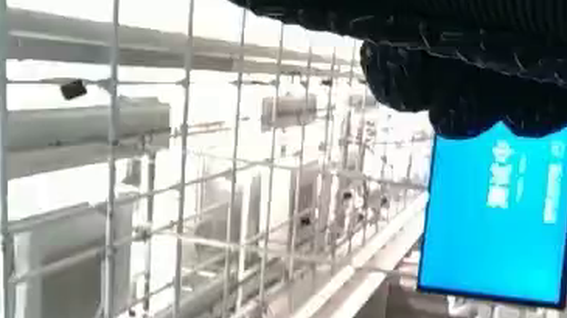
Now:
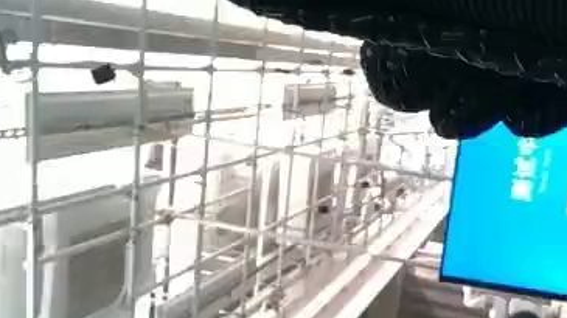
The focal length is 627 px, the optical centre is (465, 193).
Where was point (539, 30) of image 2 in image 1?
on the gripper
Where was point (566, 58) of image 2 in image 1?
on the gripper
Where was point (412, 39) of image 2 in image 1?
on the gripper
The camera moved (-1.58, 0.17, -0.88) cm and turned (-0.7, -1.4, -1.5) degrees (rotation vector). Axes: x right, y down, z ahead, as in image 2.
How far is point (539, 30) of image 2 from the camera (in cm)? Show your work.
Same point in image 1: it moves with the camera, so can't triangulate
Estimated depth ≈ 6.8 cm
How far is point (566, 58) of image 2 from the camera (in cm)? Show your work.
Same point in image 1: it moves with the camera, so can't triangulate
Estimated depth ≈ 7.0 cm
